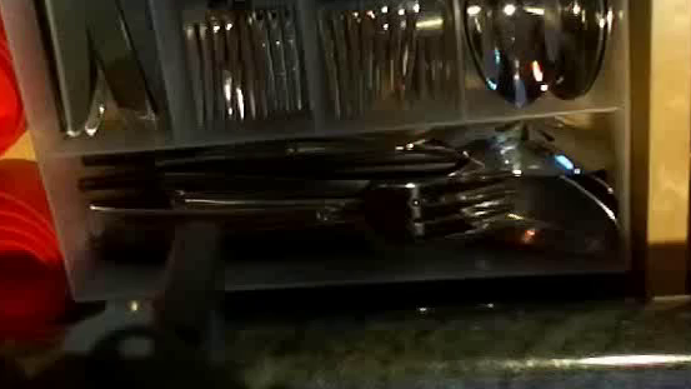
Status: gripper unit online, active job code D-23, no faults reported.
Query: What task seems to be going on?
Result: Someone or a robot seems to be sorting or picking up cutlery from an organizer tray.
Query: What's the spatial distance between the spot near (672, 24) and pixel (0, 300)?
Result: 35.2 centimeters
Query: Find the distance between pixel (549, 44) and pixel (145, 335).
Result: Approximately 33.1 centimeters.
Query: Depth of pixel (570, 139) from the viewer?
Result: The depth is 43.4 centimeters.
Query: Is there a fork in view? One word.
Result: Yes
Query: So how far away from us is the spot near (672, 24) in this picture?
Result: 38.3 centimeters.
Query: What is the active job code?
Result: The active job code is D-23.
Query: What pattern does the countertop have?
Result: The dark countertop has a speckled, stone-like pattern.
